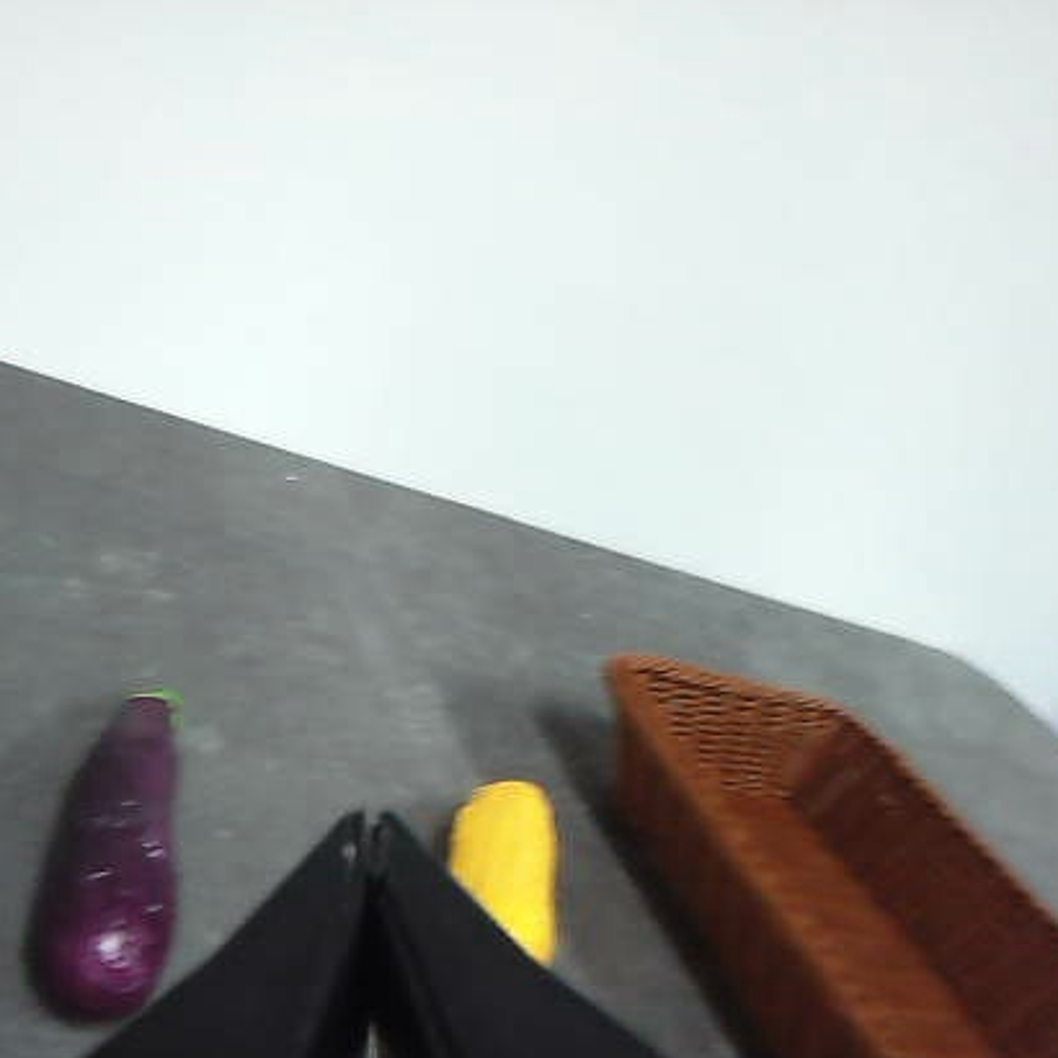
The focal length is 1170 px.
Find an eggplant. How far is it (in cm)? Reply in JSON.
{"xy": [104, 912], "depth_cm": 33.2}
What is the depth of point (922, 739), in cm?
87.2
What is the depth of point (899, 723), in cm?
88.0
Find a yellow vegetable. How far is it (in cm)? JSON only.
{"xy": [499, 858], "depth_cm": 43.6}
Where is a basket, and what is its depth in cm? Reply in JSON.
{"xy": [873, 938], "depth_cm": 57.9}
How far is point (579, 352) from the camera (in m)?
0.819
